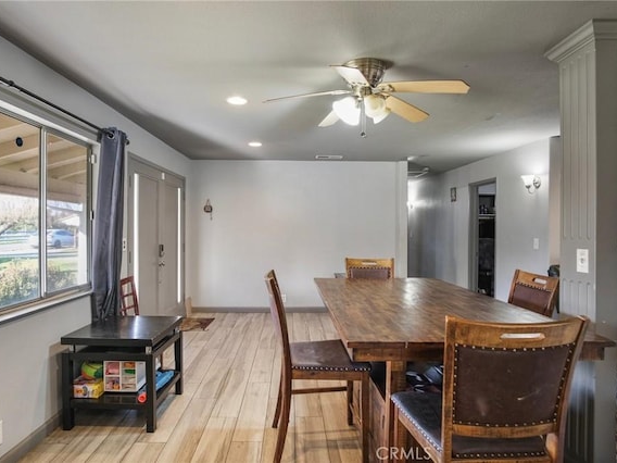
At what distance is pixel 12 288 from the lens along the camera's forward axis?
6.67ft

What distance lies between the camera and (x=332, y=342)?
225 cm

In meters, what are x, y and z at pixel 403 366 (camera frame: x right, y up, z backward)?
(0.43, -0.61, -1.63)

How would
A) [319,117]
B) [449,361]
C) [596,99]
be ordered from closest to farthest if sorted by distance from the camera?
[449,361], [596,99], [319,117]

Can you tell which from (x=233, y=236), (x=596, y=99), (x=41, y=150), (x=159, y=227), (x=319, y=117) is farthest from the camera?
(x=233, y=236)

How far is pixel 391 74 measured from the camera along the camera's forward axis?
2401 mm

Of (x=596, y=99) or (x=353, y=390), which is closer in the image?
(x=596, y=99)

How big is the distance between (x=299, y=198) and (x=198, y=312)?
2.33 metres

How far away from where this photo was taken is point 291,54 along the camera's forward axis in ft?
6.88

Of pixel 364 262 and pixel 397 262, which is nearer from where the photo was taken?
pixel 364 262

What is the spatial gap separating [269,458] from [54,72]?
2729 millimetres

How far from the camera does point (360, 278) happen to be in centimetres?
323

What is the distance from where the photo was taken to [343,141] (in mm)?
4267

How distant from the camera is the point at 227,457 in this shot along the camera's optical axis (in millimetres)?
2015

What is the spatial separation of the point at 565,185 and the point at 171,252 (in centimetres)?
421

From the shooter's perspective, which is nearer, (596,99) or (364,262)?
(596,99)

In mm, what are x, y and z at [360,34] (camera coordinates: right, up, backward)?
(268, 1031, -1882)

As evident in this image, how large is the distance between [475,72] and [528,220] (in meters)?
2.82

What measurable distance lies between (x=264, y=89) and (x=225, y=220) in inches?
124

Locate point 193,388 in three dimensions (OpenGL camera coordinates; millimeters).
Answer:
(-931, -1271, -2872)

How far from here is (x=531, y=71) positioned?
2.38 metres

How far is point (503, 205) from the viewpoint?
197 inches

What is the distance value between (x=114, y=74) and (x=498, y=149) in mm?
4437
